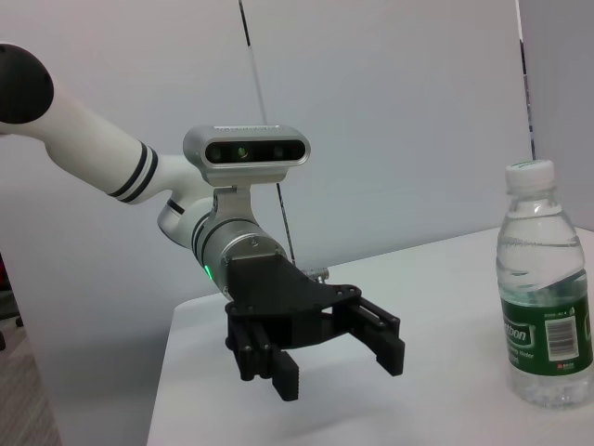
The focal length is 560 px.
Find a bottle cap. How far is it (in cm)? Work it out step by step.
Location: (529, 177)
Edge pixels: (528, 162), (533, 192)
Apparent size = √((533 − 528)² + (192 − 162)²) = 30 px
Actual size ≈ 2.1 cm
Depth = focal length × actual size ÷ apparent size = 560 × 2.1 ÷ 30 = 39.2 cm
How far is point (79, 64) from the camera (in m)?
0.790
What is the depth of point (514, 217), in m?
0.406
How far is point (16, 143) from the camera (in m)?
0.772
